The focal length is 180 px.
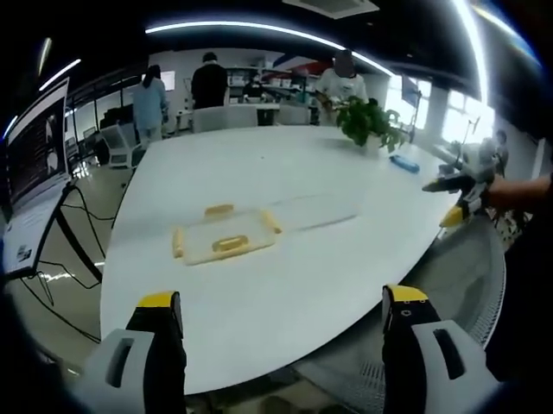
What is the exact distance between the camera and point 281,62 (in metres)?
4.058

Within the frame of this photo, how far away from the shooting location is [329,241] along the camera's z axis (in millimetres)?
344

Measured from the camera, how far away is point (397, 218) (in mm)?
423

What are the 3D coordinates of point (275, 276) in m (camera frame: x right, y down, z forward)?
(-0.010, 0.110, 0.274)

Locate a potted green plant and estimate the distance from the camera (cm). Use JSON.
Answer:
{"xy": [367, 123], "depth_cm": 74.7}

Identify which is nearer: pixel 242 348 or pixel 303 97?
pixel 242 348

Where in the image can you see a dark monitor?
(33, 151)

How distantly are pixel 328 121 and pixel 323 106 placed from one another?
0.491 ft

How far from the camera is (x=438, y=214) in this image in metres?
0.463

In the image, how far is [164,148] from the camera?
2.517ft

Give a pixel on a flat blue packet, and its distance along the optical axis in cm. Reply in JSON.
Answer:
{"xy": [403, 163], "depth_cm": 78.0}

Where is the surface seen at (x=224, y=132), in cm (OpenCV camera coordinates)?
(-35.4, -45.6, 102.2)

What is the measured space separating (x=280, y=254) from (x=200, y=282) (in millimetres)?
143

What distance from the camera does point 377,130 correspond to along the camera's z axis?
0.764 m

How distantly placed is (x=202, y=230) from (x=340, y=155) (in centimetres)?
68.5

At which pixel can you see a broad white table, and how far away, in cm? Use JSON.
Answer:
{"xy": [285, 259], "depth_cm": 30.4}

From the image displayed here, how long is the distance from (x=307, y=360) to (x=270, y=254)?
19.0 cm

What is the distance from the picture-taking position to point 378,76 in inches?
158.03

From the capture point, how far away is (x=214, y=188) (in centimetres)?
47.3

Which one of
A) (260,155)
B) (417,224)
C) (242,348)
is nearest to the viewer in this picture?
(242,348)

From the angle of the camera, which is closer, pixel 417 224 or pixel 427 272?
pixel 427 272
